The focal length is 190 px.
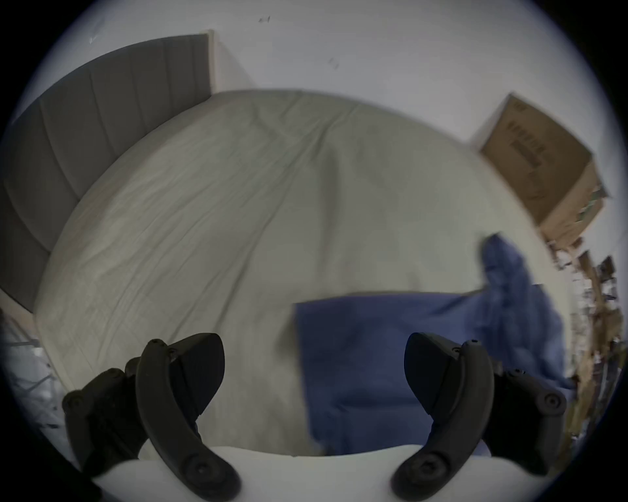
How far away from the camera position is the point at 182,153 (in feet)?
0.855

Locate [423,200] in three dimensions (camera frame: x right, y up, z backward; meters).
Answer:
(0.165, 0.078, -0.245)

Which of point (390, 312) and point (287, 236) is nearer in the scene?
point (390, 312)

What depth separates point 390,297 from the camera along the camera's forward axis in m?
0.157

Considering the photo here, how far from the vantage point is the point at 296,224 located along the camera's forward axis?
0.192 m

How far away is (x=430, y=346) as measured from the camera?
0.225 ft

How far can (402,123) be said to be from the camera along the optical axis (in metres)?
0.482

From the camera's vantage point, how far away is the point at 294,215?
0.199 m

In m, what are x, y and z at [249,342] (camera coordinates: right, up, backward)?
(-0.050, -0.070, -0.128)

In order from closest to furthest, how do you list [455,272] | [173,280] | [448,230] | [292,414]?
[292,414] < [173,280] < [455,272] < [448,230]

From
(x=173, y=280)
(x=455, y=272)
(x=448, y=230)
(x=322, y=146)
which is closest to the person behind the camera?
(x=173, y=280)

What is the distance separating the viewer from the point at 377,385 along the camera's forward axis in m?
0.114

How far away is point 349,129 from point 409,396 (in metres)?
0.470

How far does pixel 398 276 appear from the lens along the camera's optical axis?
170 millimetres

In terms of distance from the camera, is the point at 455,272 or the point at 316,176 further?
the point at 316,176

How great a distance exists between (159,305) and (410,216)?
30.2cm

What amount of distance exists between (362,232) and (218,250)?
149 millimetres

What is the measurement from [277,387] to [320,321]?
0.063m

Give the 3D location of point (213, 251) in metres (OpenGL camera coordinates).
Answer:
(-0.099, 0.000, -0.165)

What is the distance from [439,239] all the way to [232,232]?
0.249 m

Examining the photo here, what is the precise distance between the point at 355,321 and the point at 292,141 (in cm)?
30.5

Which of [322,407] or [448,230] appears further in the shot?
[448,230]

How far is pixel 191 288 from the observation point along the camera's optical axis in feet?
0.471
